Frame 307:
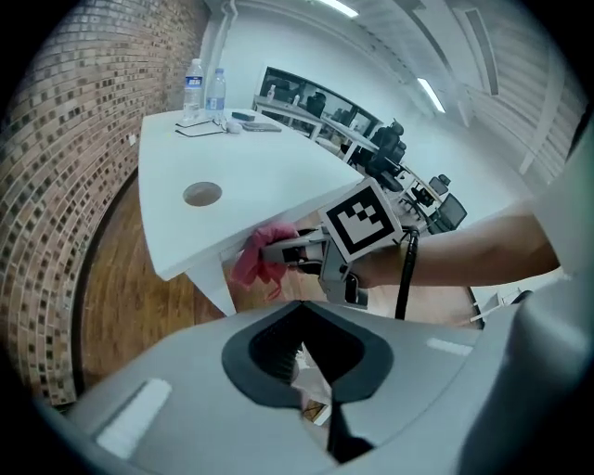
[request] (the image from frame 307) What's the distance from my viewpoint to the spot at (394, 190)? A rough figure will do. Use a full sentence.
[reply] The spot at (394, 190) has a depth from the camera of 1666 millimetres.
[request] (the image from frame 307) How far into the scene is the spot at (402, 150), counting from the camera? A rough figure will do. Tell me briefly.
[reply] The depth of the spot at (402, 150) is 2937 millimetres.
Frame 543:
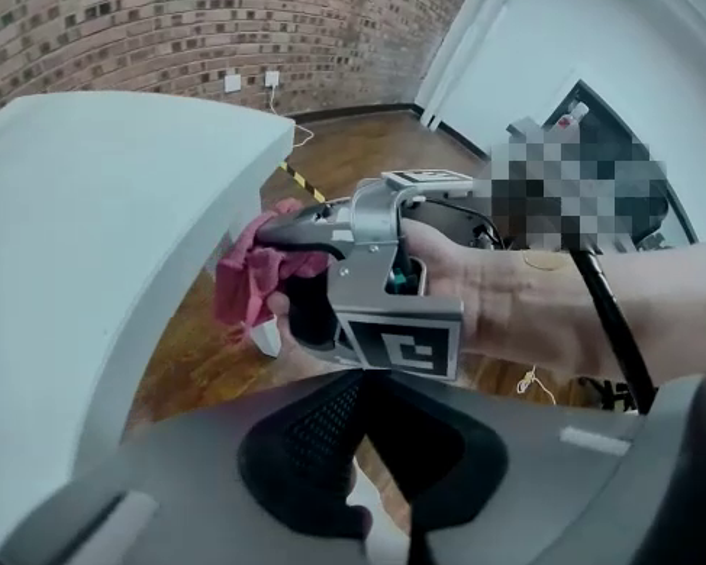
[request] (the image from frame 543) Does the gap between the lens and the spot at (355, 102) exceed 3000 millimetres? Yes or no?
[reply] no
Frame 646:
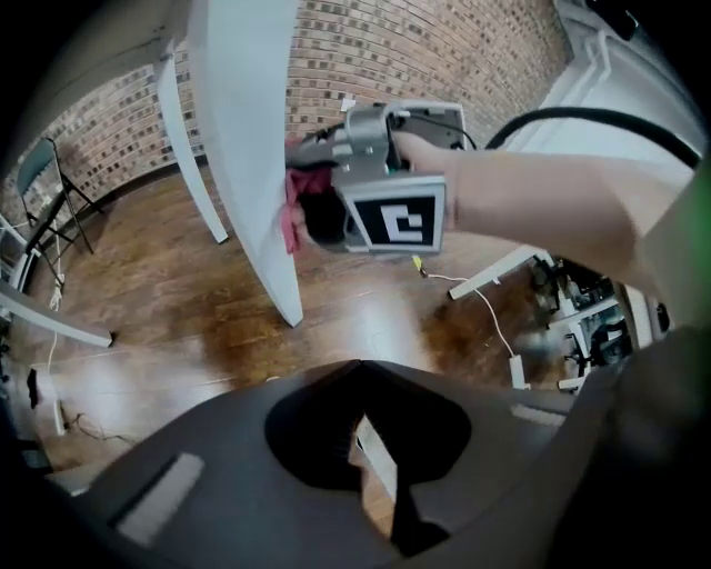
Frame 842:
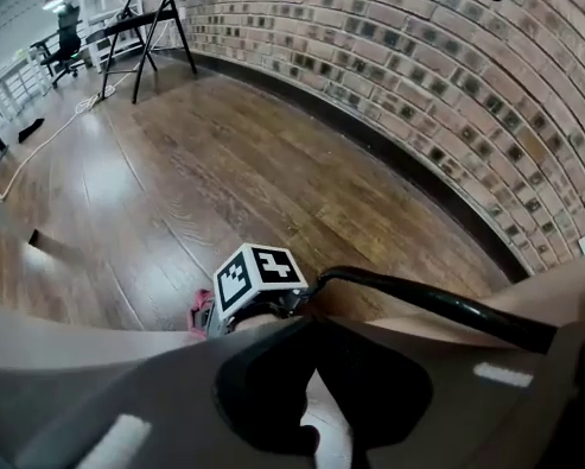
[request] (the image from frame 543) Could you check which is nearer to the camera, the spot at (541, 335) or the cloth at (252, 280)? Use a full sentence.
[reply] Of the spot at (541, 335) and the cloth at (252, 280), the one in front from the camera's view is the spot at (541, 335).
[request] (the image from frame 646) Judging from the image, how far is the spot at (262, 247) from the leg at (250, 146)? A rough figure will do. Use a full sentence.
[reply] In the real scene, the spot at (262, 247) and the leg at (250, 146) are separated by 116 millimetres, point to point.
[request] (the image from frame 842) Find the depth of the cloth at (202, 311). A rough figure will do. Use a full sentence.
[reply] The cloth at (202, 311) lies at roughly 234 millimetres from the camera.
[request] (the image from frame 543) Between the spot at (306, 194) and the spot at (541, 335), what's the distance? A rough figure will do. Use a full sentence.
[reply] The spot at (306, 194) and the spot at (541, 335) are 1201 millimetres apart.
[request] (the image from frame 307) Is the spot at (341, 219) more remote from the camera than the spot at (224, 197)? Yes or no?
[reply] no
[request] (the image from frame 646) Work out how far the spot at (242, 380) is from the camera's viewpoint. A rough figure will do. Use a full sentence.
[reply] The image puts the spot at (242, 380) at a depth of 445 millimetres.
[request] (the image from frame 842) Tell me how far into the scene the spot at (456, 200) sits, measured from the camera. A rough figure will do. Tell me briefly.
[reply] The depth of the spot at (456, 200) is 484 millimetres.
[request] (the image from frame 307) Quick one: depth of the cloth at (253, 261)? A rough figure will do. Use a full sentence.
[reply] Relative to the camera, the cloth at (253, 261) sits at a depth of 216 millimetres.
